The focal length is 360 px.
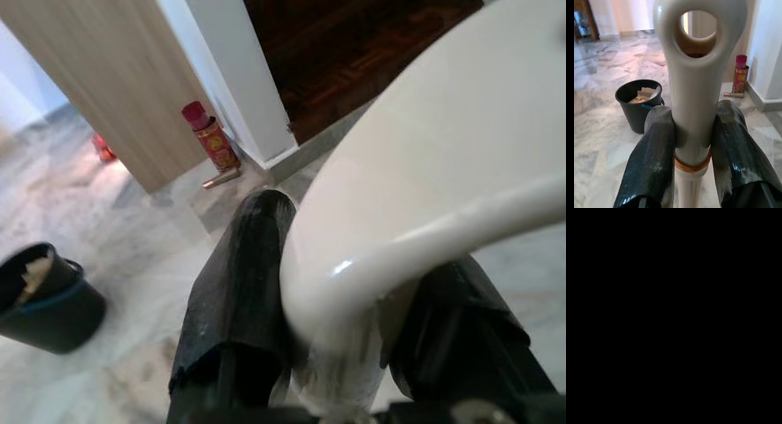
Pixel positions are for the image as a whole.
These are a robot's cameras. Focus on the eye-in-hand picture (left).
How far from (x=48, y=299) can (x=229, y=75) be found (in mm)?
784

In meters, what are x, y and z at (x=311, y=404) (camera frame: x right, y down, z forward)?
(0.006, 0.041, 0.075)

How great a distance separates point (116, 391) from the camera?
0.95 m

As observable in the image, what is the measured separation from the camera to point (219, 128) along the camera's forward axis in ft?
4.36

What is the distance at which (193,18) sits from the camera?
908mm

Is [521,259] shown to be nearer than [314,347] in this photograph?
No

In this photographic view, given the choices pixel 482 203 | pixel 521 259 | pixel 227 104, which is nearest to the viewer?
pixel 482 203

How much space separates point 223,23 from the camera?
933 millimetres

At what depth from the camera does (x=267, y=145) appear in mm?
1193

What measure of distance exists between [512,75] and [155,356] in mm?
1090

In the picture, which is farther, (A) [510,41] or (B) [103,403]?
(B) [103,403]

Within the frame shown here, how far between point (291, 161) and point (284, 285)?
119.8 cm

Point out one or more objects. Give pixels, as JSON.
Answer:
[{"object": "curved dustpan handle", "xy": [425, 176]}]

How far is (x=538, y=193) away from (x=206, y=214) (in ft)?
4.34

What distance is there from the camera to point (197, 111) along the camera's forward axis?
1290 millimetres

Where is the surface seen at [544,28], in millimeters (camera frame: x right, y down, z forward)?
(44, -31, 61)

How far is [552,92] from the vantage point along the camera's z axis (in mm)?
55

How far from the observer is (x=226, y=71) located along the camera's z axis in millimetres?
1002
